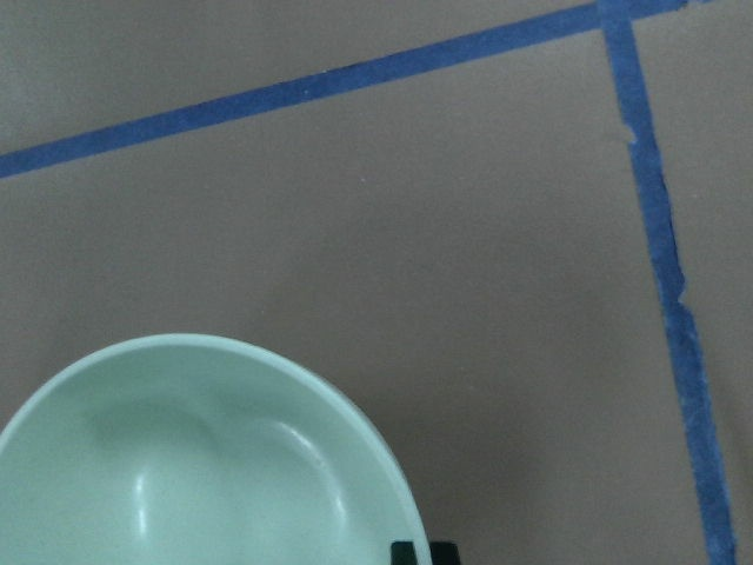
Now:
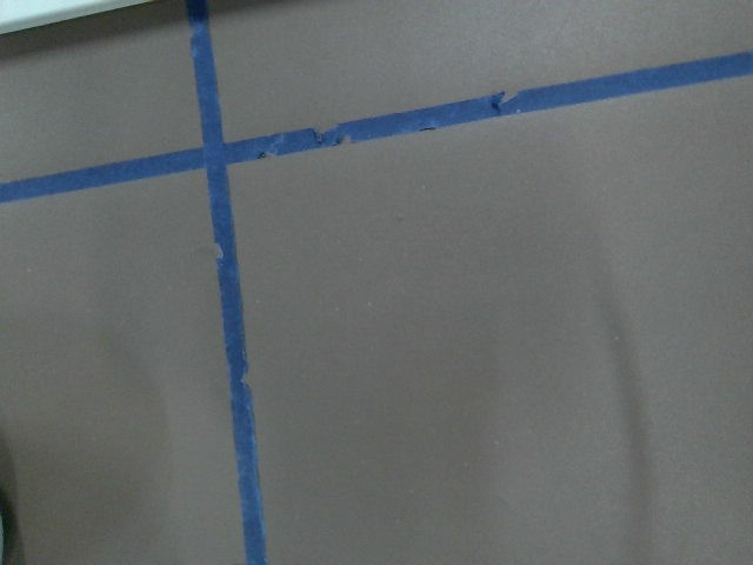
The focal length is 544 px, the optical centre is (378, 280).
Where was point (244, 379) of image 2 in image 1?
[682, 299]
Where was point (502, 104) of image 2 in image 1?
out of view
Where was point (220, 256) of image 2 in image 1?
[633, 140]
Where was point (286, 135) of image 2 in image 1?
out of view
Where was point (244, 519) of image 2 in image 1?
[697, 483]
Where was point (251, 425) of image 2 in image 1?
[697, 359]
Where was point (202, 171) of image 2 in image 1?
[599, 32]
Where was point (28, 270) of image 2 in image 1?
[363, 181]
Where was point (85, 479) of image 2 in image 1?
[464, 443]
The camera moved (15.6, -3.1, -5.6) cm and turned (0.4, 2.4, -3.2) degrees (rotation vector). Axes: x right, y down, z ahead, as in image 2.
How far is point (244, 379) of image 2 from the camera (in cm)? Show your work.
Same point in image 1: (682, 299)
Lens distortion: small
Without the rotation = (682, 299) rotated by (-0.4, -2.4, 3.2) degrees = (651, 318)
Parallax in x = 651 - 244 = 407 px
Pixels from centre = 651 - 378 = 273 px
Depth = (focal length * move right - pixels from centre * move ahead) / parallax = (544 * 15.6 - 273 * (-5.6)) / 407 = (8486.4 - (-1528.8)) / 407 = 10015.2 / 407 = 24.6 cm
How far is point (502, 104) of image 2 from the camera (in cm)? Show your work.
Same point in image 1: out of view, so can't triangulate
Depth ≈ 23.8 cm
